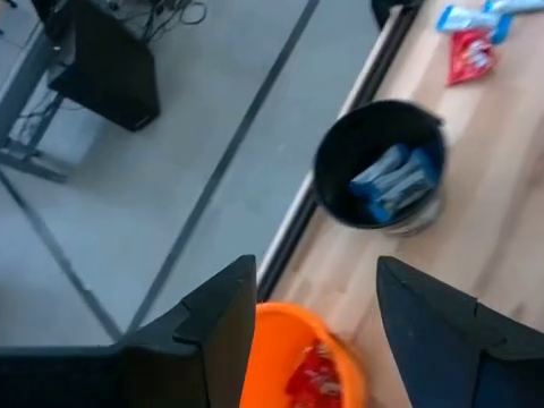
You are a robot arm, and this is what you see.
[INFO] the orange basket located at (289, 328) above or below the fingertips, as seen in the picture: below
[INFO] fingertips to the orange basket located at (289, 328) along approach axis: 25.2 cm
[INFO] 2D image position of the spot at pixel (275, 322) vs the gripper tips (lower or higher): lower
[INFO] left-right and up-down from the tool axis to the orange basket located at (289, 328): left 0.5 cm / down 21.8 cm
